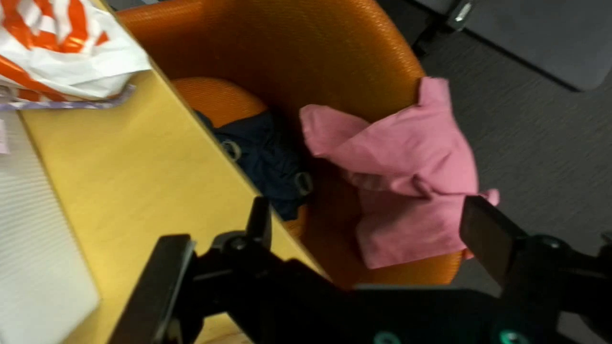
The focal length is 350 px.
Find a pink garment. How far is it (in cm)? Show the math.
Position in the image: (402, 155)
Endpoints: (382, 119), (415, 260)
Span in the image = √((415 − 382)² + (260 − 119)²) = 145 px
Real span ≈ 18.7 cm
Depth = focal length × real span / span in the image = 350 × 18.7 / 145 = 45.1 cm
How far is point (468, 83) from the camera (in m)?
1.170
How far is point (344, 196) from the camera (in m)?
0.632
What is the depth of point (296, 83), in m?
0.559
